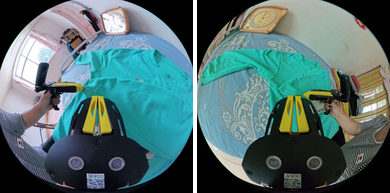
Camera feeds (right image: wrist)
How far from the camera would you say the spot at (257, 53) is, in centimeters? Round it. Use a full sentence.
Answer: The distance between the lens and the spot at (257, 53) is 23 centimeters.
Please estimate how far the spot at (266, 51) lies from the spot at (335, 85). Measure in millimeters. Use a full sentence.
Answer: The direct distance between the spot at (266, 51) and the spot at (335, 85) works out to 1076 millimeters.
